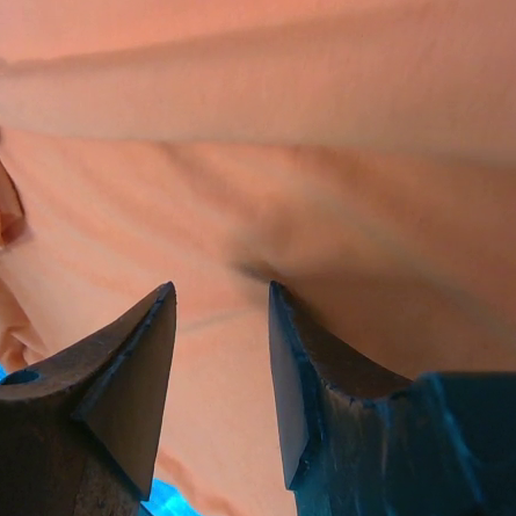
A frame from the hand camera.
the orange cloth at pixel (369, 136) distance from fingertips: 7.1 centimetres
